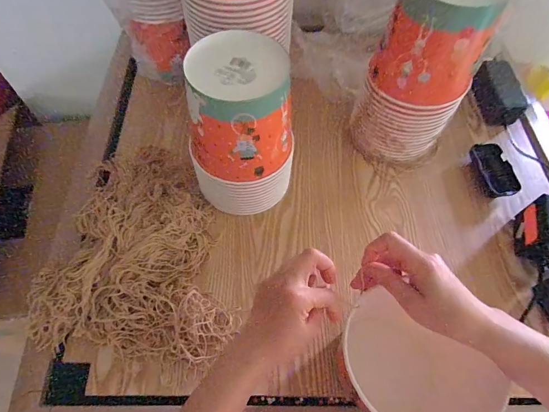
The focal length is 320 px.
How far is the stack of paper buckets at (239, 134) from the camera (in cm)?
48.3
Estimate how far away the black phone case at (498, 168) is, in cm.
56.7
